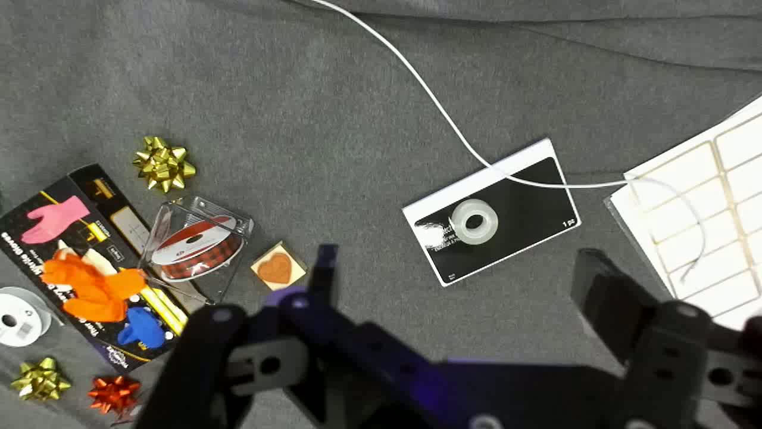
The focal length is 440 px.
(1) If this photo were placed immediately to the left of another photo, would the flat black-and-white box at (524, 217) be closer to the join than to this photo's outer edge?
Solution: yes
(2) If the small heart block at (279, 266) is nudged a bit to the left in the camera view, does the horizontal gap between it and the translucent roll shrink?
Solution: no
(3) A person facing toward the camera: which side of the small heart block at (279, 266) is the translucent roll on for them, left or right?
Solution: left
